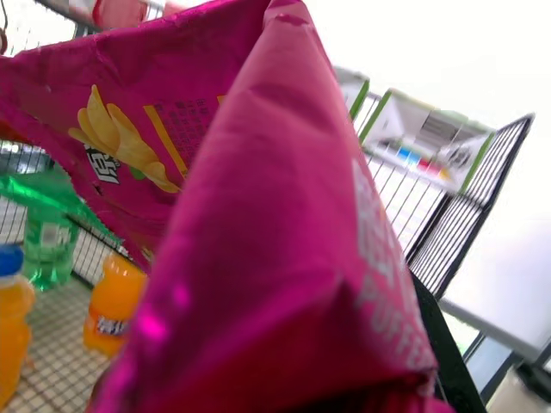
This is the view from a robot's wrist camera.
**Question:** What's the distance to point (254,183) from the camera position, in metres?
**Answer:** about 0.06 m

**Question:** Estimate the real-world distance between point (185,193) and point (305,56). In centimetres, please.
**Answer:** about 5 cm

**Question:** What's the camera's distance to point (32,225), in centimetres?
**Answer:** about 45 cm

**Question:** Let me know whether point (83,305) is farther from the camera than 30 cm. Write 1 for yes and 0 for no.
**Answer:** 1

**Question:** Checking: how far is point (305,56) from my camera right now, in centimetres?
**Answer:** about 8 cm

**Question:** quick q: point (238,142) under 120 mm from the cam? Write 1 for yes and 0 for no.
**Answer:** 1

